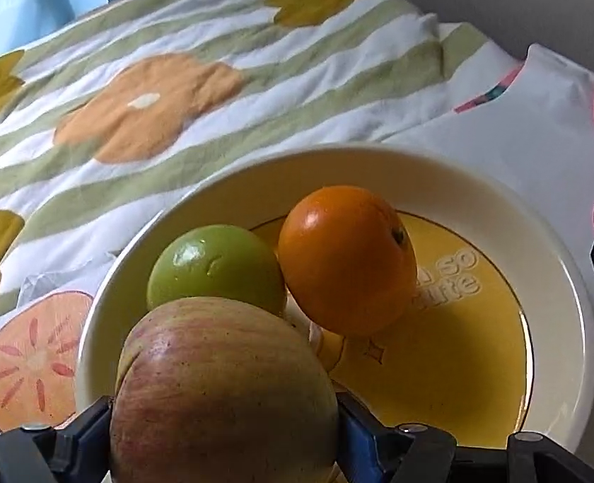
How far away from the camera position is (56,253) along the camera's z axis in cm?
54.7

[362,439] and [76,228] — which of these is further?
[76,228]

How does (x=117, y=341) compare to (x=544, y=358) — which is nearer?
(x=544, y=358)

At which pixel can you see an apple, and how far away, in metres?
(223,421), 0.108 metres

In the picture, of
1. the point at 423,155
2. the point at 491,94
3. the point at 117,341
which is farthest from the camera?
the point at 491,94

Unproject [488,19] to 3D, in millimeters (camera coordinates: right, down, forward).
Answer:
(373, -423, 896)

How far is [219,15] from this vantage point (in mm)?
919

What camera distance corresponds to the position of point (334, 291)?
0.189 meters

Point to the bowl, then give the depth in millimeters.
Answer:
[567,291], 185 millimeters

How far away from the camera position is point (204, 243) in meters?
0.199

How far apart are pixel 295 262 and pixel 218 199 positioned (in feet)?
0.252

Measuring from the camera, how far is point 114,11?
3.274 feet

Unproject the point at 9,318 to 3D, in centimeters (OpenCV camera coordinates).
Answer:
(-16.1, 4.2, 26.3)

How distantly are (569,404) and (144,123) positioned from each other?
666 millimetres

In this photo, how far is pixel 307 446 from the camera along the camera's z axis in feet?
0.381

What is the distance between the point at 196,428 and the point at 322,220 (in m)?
0.102

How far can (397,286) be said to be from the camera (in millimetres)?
193

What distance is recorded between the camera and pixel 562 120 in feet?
0.956

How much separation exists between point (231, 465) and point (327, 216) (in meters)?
0.105
